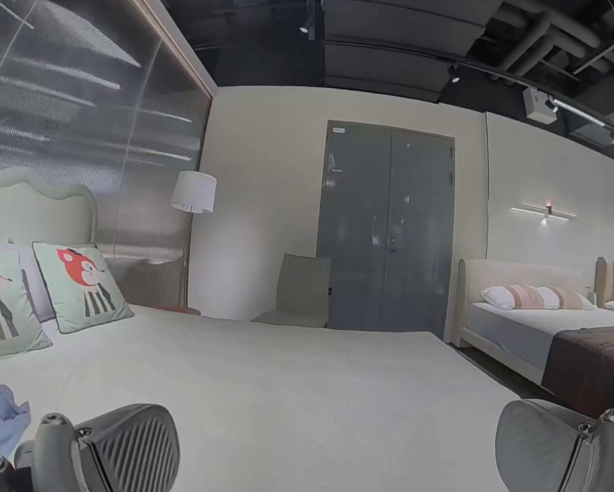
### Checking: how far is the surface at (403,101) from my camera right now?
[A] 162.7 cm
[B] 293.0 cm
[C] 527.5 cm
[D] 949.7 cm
B

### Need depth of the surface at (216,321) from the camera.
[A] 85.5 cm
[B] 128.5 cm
B

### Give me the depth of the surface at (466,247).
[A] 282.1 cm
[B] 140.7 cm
A

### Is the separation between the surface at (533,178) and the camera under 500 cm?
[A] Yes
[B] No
A

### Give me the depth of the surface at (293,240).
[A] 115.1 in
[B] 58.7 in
A

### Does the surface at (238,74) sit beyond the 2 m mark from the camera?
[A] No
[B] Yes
B

